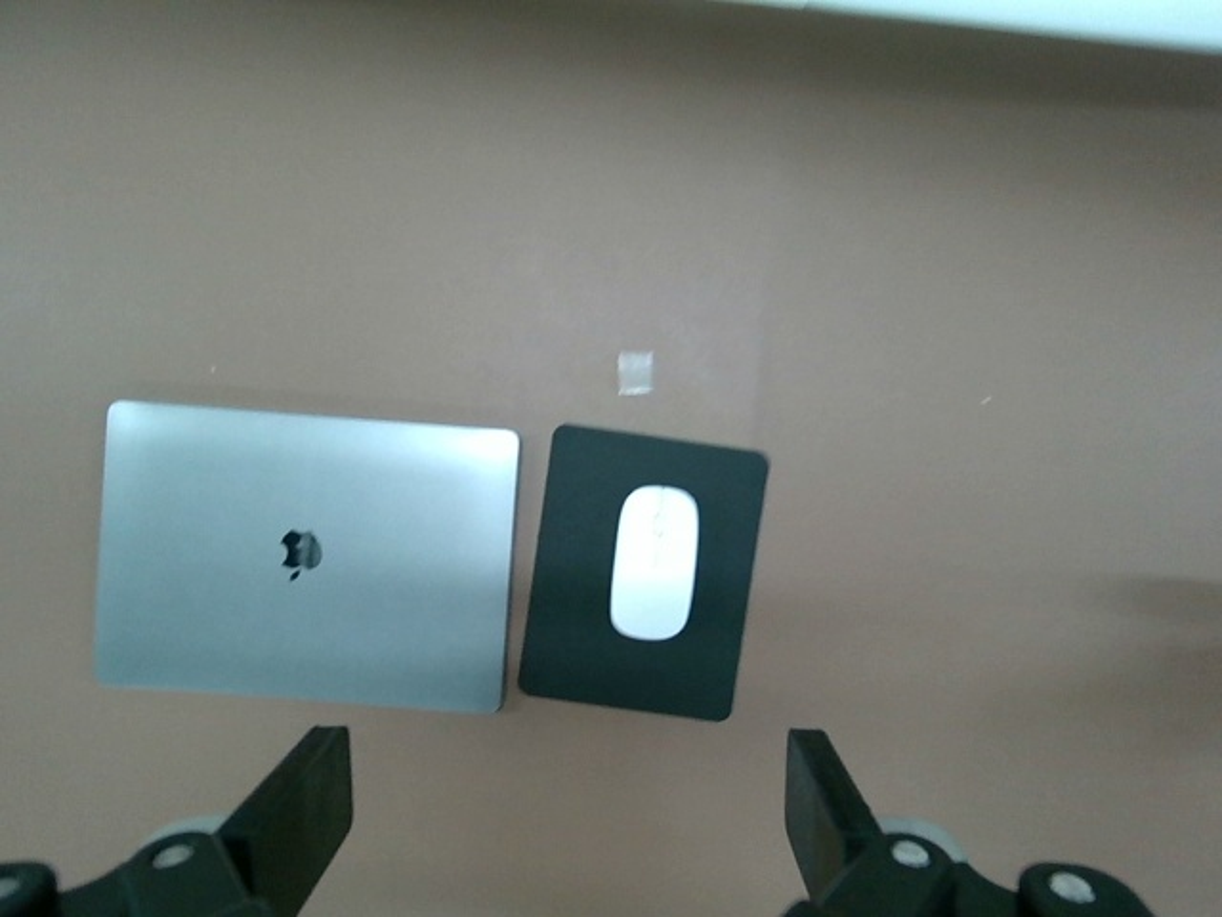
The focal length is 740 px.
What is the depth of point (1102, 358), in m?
0.550
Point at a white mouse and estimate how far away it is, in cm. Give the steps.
Pixel: (659, 516)
Endpoints: (647, 638), (661, 486)
Size in the image = √((661 - 647)² + (638 - 486)²) = 153 px
Real size ≈ 11.4 cm
Distance = focal length × real size / size in the image = 740 × 11.4 / 153 = 55.1 cm
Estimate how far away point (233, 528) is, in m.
0.539
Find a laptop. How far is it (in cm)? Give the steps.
Pixel: (291, 554)
Endpoints: (99, 541), (511, 572)
Size in the image = √((511 - 99)² + (572 - 541)²) = 413 px
Real size ≈ 30.4 cm
Distance = focal length × real size / size in the image = 740 × 30.4 / 413 = 54.5 cm
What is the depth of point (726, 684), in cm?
55.6
